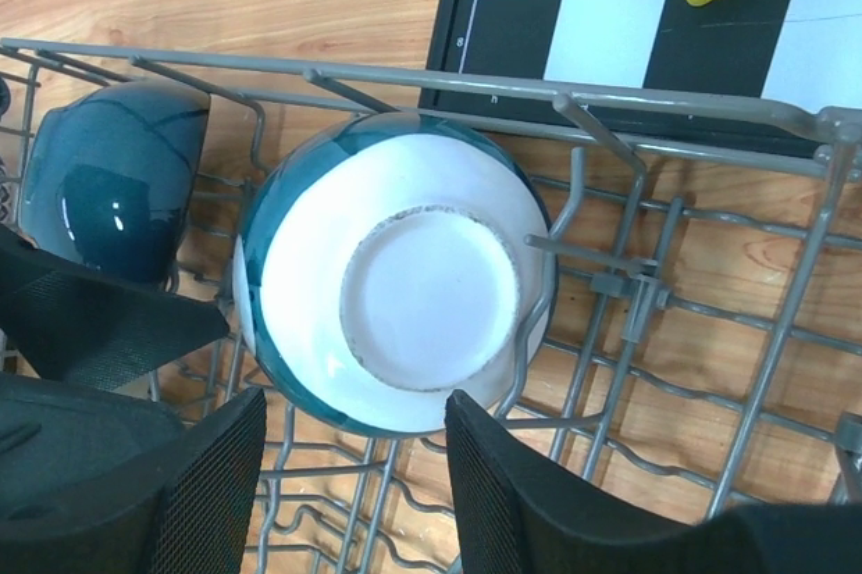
Operator: How wide is the blue-and-white patterned bowl @ (389, 281), so I know how far to open the claw?
Robot: Best guess: 8.8 centimeters.
Operator: Say the depth of the blue-and-white patterned bowl @ (389, 281).
Robot: 17.1 centimeters.
